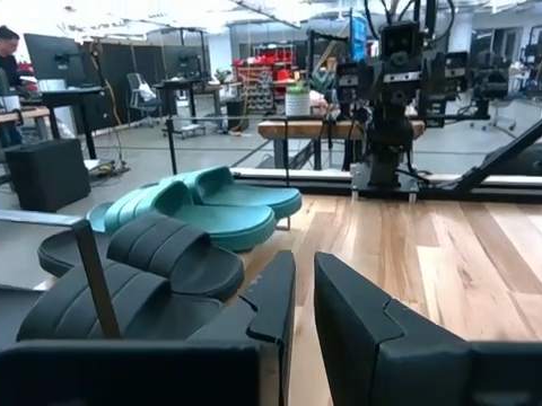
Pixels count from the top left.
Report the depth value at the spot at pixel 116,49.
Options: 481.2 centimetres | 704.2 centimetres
481.2 centimetres
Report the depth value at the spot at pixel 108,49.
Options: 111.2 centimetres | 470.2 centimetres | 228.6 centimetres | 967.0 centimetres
470.2 centimetres
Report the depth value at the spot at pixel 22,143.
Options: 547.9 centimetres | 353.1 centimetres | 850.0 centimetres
353.1 centimetres
